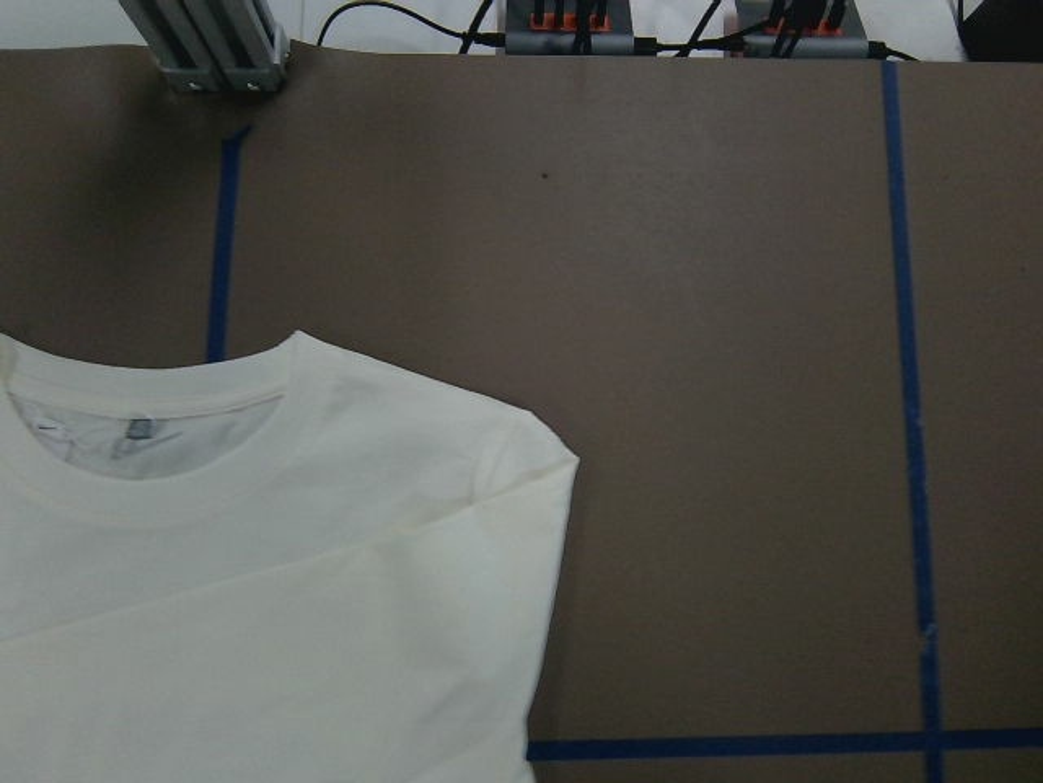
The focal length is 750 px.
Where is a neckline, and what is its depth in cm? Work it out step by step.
Pixel: (193, 390)
Endpoints: (160, 369), (162, 525)
Span in pixels = sqrt((162 - 160)^2 + (525 - 369)^2) = 156 px
Real span ≈ 8.6 cm
Distance = focal length * real span / span in pixels = 750 * 8.6 / 156 = 41.3 cm
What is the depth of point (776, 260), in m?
0.446
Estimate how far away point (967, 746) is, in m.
0.404
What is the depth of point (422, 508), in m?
0.414
